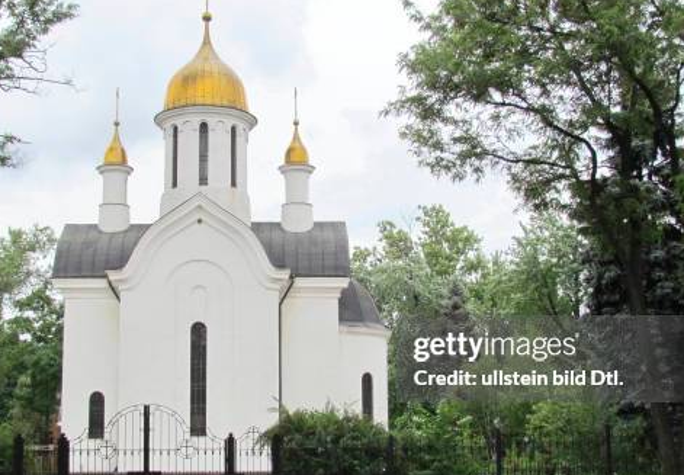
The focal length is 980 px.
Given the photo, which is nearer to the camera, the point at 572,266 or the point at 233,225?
the point at 233,225

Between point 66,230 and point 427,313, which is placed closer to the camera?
point 66,230

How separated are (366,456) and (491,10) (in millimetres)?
8149

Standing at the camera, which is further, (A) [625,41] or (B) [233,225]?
(B) [233,225]

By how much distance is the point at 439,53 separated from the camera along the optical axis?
17.4m

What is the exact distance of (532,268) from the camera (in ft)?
125

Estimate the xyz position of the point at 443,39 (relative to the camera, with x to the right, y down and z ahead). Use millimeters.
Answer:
(1832, -3562, 17891)

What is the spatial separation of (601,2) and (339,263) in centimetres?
1166

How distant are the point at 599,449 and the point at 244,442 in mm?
9125

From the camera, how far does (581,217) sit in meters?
19.2

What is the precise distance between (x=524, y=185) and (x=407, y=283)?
2436 centimetres

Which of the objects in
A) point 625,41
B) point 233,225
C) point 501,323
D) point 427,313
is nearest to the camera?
point 625,41

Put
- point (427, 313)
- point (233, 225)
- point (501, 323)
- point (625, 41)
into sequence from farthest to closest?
point (427, 313)
point (501, 323)
point (233, 225)
point (625, 41)

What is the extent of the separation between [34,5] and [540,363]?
16.1 m

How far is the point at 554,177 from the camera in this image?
1889 centimetres

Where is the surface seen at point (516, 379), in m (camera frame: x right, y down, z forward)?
(4.91, 4.02, 27.83)

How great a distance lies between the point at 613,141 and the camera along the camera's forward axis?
18850mm

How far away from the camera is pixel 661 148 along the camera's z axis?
18160mm

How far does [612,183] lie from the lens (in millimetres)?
18329

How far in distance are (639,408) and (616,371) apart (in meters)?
1.03

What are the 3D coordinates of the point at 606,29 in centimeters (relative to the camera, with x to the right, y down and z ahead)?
(425, -334, 1601)

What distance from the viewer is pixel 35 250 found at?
46.0 m

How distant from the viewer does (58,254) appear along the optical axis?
87.7 ft
